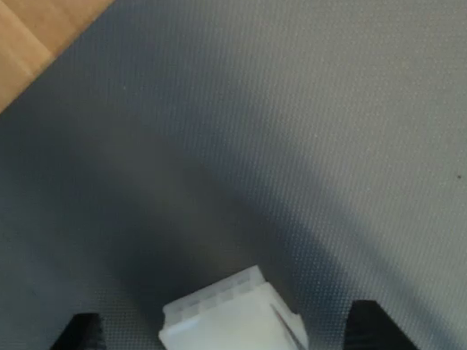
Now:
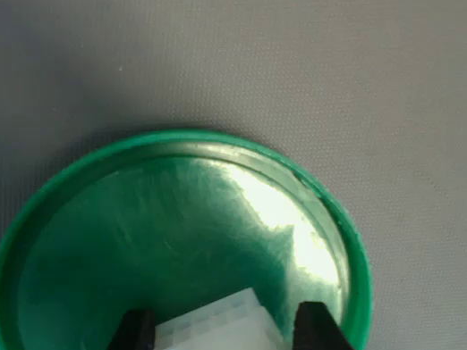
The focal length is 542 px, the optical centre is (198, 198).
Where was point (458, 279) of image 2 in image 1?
out of view
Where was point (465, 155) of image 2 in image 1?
out of view
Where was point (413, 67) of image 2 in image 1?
out of view
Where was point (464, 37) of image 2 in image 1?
out of view
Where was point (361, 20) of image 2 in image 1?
out of view
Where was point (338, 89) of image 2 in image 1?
out of view
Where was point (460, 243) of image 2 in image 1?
out of view
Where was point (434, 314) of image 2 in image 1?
out of view
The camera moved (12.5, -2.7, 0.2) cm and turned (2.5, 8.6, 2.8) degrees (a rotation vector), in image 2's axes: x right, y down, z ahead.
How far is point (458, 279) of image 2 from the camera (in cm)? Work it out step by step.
In image 1: out of view, so can't triangulate
Depth by eye ~ 13.7 cm
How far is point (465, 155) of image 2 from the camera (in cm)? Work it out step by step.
In image 1: out of view, so can't triangulate
Depth by eye ~ 12.7 cm
